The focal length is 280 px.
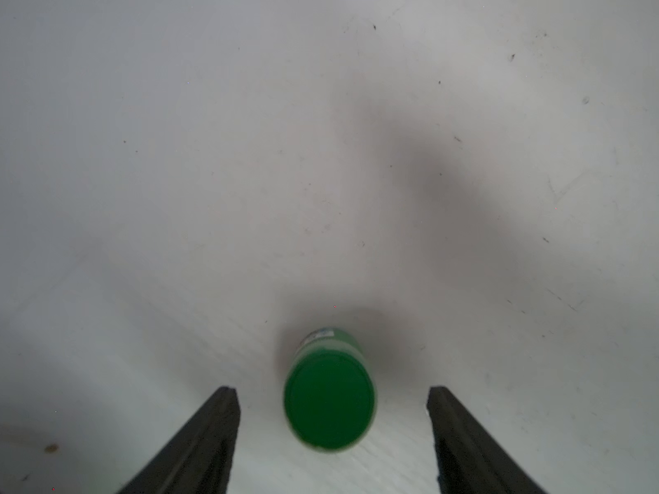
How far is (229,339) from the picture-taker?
128 mm

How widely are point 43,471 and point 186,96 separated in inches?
6.66

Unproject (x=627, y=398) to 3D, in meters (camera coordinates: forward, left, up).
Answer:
(0.129, -0.140, -0.066)

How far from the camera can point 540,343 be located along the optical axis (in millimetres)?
130

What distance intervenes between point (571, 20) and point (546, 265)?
4.79 inches

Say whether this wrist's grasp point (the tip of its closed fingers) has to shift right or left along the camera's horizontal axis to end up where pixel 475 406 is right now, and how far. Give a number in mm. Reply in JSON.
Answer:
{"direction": "right", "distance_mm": 65}

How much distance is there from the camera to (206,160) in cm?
13.3

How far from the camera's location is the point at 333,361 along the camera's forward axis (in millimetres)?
94

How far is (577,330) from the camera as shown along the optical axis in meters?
0.13

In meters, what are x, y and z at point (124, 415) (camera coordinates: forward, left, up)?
(0.125, 0.091, -0.070)

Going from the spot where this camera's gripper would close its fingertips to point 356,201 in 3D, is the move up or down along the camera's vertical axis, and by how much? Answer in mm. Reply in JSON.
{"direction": "up", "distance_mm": 69}

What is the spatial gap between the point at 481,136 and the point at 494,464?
128mm

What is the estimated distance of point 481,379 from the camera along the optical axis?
129 millimetres

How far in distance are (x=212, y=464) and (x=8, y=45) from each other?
203 millimetres

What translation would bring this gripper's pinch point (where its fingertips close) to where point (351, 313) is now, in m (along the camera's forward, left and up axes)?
(0.033, -0.008, 0.019)

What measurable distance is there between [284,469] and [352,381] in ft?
0.21

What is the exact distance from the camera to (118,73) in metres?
0.14

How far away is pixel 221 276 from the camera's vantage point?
0.425 feet

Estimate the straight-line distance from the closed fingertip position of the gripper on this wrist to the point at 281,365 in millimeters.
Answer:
39

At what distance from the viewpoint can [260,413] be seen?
12.6cm

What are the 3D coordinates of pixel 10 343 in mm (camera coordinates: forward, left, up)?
(127, 142, -40)

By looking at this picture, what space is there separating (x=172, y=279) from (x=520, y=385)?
0.17m
